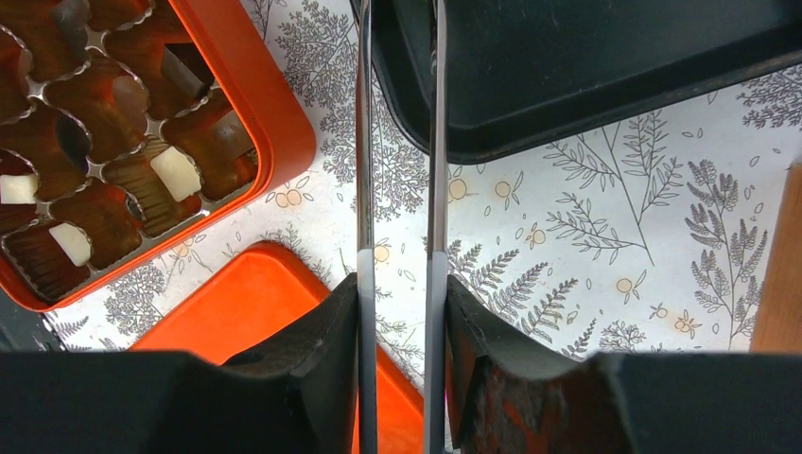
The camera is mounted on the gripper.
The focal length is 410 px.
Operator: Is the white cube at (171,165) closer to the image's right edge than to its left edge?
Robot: No.
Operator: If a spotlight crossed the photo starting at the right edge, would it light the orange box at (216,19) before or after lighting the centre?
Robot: After.
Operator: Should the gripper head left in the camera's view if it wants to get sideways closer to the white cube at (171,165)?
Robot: Yes.
